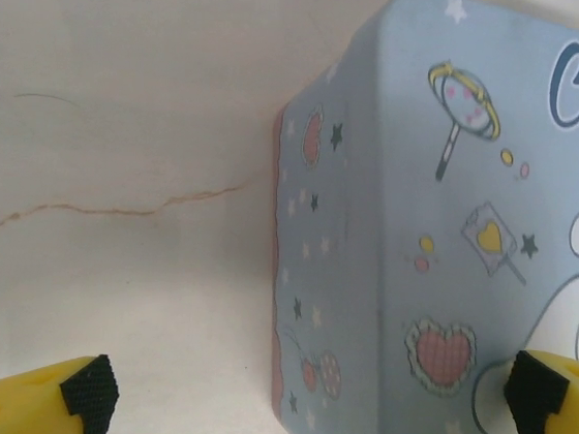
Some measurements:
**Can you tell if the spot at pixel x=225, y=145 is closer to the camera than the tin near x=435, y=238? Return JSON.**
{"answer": false}

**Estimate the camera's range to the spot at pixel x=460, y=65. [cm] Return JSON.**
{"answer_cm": 9.0}

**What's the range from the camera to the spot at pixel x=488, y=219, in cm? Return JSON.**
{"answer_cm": 9.0}

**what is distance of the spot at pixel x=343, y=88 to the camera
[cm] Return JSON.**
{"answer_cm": 9.9}

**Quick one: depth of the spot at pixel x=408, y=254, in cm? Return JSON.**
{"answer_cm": 8.3}

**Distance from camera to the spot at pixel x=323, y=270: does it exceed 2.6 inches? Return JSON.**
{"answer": true}

